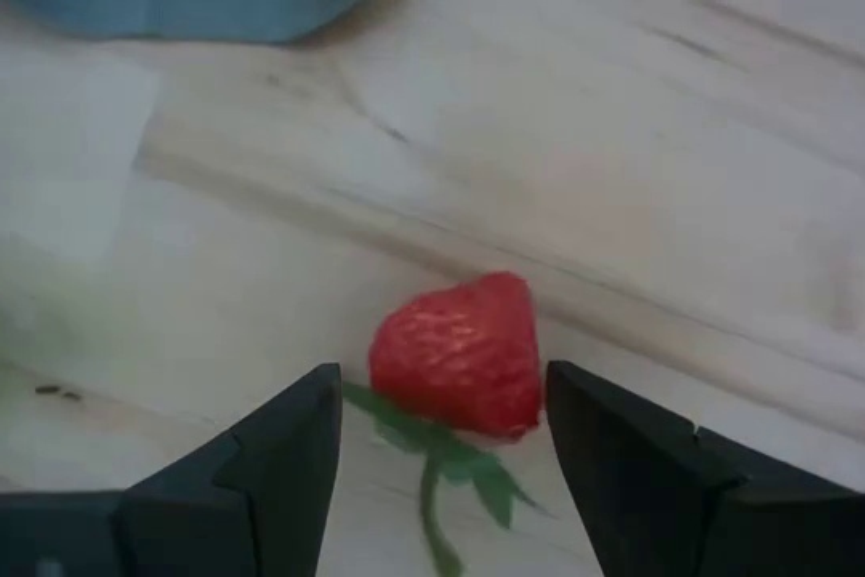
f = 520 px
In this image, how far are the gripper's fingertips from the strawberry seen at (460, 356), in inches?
0.6 inches, roughly.

